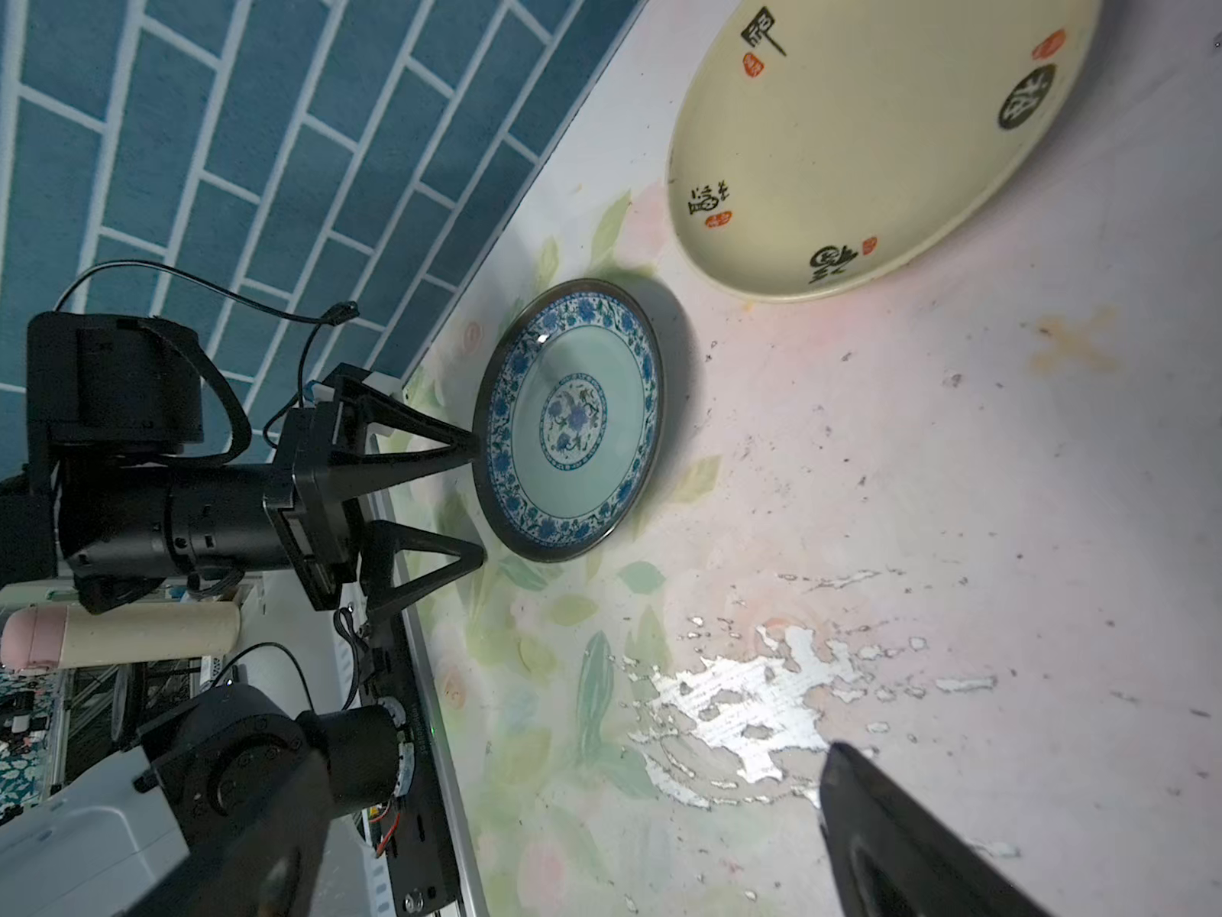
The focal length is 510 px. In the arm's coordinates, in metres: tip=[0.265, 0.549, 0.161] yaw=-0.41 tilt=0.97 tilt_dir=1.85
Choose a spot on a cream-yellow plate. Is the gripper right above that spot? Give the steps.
Cream-yellow plate: at (868, 143)
Going straight down, the gripper lands at: (814, 680)
Gap right in the image: about 0.042 m
Gap up in the image: about 0.196 m
Image right, in the arm's axes = (cos(yaw), sin(yaw)) = (cos(-0.41), sin(-0.41)) = (0.917, -0.399)
Image up, in the arm's axes = (-sin(yaw), cos(yaw)) = (0.399, 0.917)
Move = gap right * image right + gap up * image up = 0.042 * (0.917, -0.399) + 0.196 * (0.399, 0.917) = (0.117, 0.163) m
Goal = tip + move = (0.265, 0.549) + (0.117, 0.163) = (0.382, 0.712) m
Distance to move = sqrt(0.117^2 + 0.163^2) = 0.201 m
Lined up (within 0.02 m)? 0.201 >= 0.02, so no
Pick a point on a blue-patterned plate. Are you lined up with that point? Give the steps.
Blue-patterned plate: at (573, 422)
Going straight down, the gripper lands at: (814, 680)
Gap right in the image: about -0.117 m
Gap up in the image: about 0.121 m
Image right, in the arm's axes = (cos(yaw), sin(yaw)) = (cos(-0.41), sin(-0.41)) = (0.917, -0.399)
Image up, in the arm's axes = (-sin(yaw), cos(yaw)) = (0.399, 0.917)
Move = gap right * image right + gap up * image up = -0.117 * (0.917, -0.399) + 0.121 * (0.399, 0.917) = (-0.059, 0.158) m
Goal = tip + move = (0.265, 0.549) + (-0.059, 0.158) = (0.206, 0.707) m
Distance to move = sqrt((-0.059)^2 + 0.158^2) = 0.169 m
Lined up (within 0.02 m)? 0.169 >= 0.02, so no
